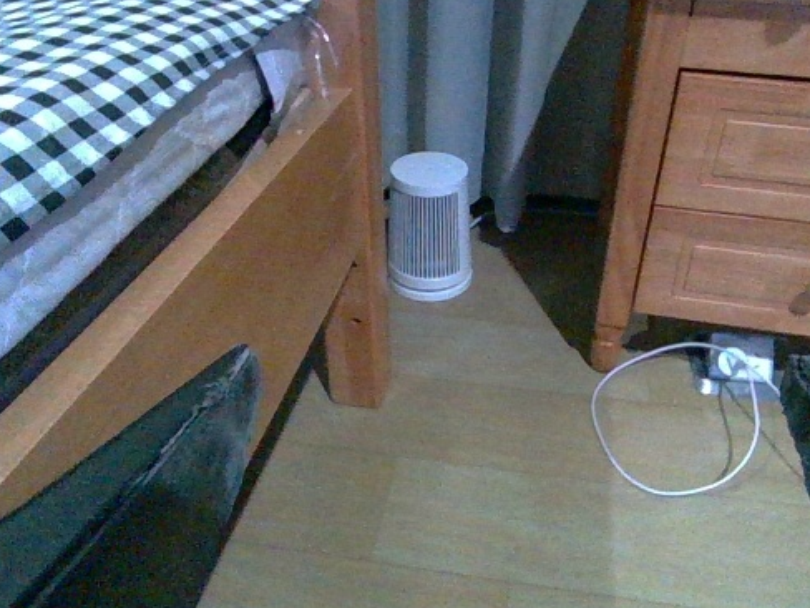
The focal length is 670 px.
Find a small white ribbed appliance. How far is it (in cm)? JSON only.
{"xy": [430, 225], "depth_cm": 92.6}
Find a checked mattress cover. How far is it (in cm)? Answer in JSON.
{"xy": [62, 62], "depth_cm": 30.2}
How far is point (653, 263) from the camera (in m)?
0.75
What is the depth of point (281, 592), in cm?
62.0
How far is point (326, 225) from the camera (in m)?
0.52
